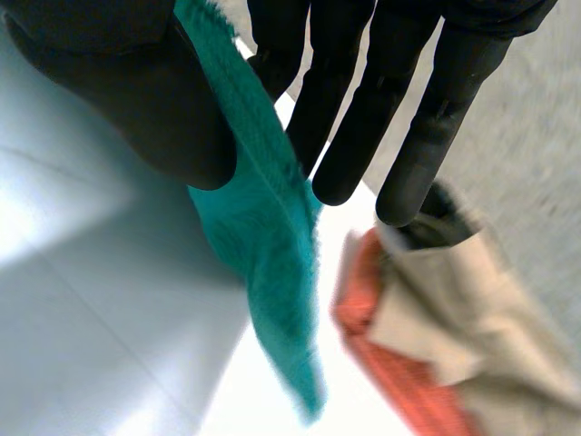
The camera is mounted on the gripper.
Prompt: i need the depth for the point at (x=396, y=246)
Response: 289 millimeters

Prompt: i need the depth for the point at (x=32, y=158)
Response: 195 millimeters

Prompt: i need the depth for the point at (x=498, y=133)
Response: 565 millimeters

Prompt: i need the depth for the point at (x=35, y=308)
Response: 155 millimeters

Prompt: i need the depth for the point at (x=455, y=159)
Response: 600 millimeters

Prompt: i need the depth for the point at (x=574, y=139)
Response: 536 millimeters

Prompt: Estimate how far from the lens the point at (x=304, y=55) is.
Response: 621 millimeters

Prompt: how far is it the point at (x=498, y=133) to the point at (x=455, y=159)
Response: 74 millimeters

